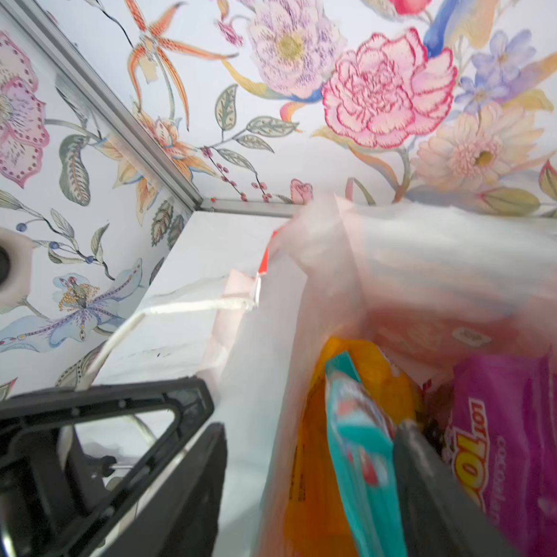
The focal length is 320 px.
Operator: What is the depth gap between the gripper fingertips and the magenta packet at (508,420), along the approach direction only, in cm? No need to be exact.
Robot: 5 cm
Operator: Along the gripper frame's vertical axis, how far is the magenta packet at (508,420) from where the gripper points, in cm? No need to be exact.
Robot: down: 6 cm
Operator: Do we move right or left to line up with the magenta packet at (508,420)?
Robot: right
